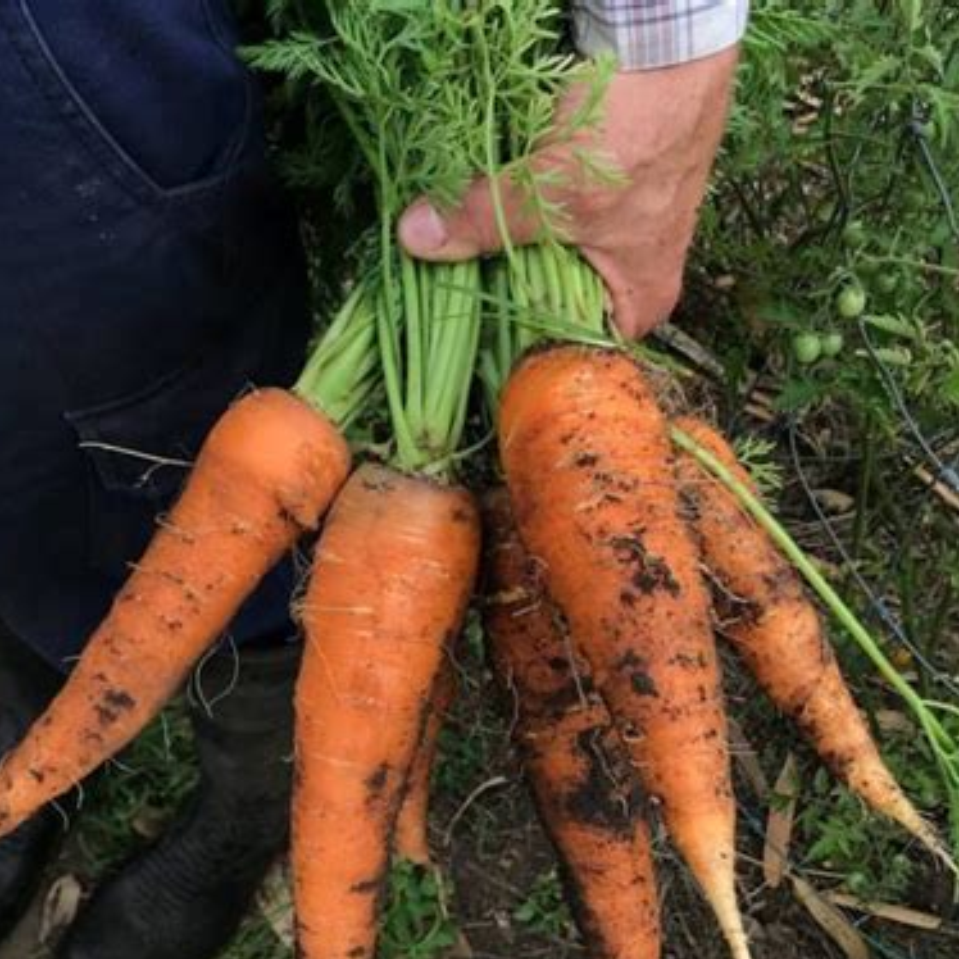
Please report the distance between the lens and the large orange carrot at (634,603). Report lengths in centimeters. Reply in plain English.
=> The large orange carrot at (634,603) has a depth from the camera of 84.8 centimeters.
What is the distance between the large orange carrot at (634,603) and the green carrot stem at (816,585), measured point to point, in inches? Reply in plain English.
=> The segment joining the large orange carrot at (634,603) and the green carrot stem at (816,585) has a length of 2.7 inches.
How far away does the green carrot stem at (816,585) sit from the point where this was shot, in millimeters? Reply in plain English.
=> From the viewpoint of this photo, the green carrot stem at (816,585) is 835 millimeters away.
